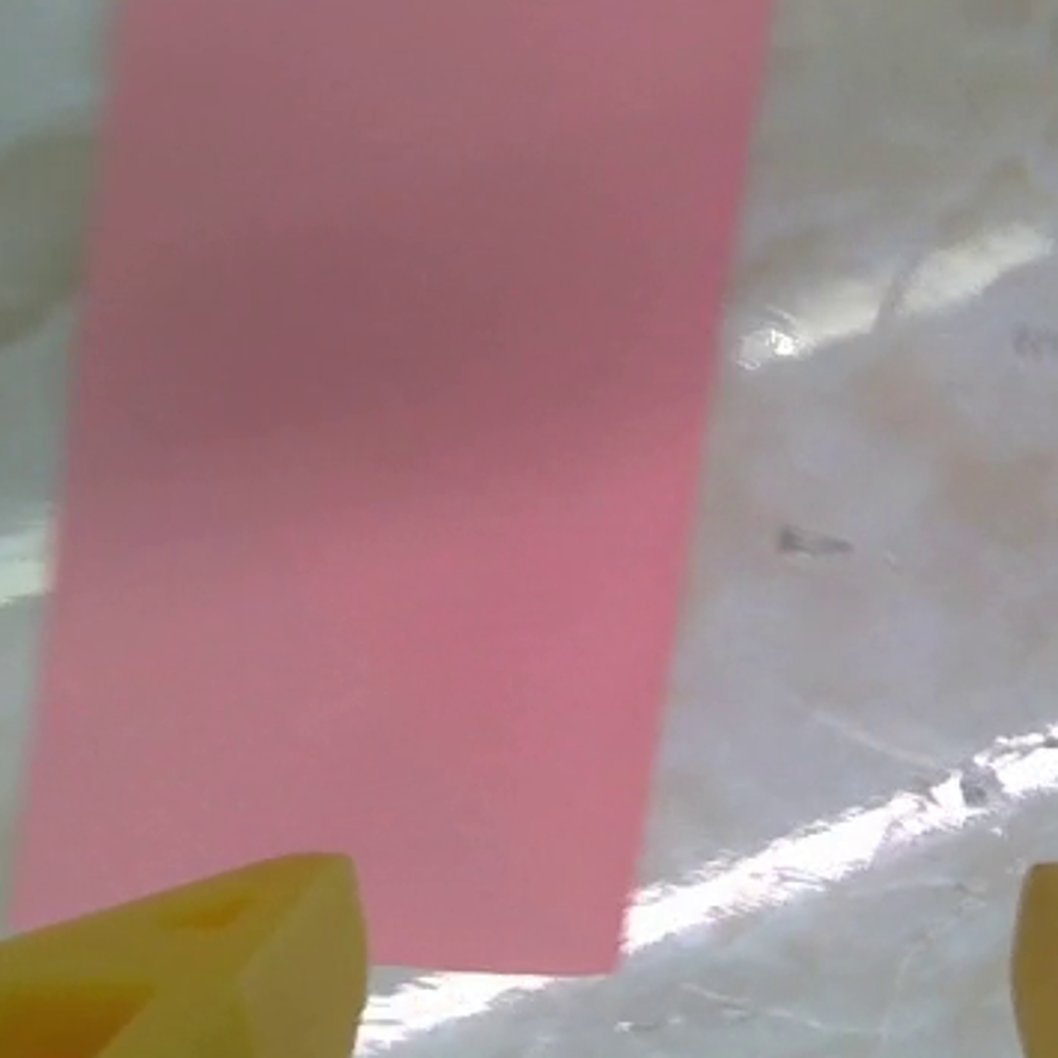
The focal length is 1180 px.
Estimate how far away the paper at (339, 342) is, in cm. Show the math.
Actual size ≈ 9.5 cm
Endpoints: (85, 314), (710, 385)
Size in the image = sqrt((710 - 85)^2 + (385 - 314)^2) = 629 px
Depth = focal length * actual size / size in the image = 1180 * 9.5 / 629 = 17.8 cm
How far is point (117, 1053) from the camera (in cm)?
6.2
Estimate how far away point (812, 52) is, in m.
0.189
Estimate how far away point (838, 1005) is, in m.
0.204
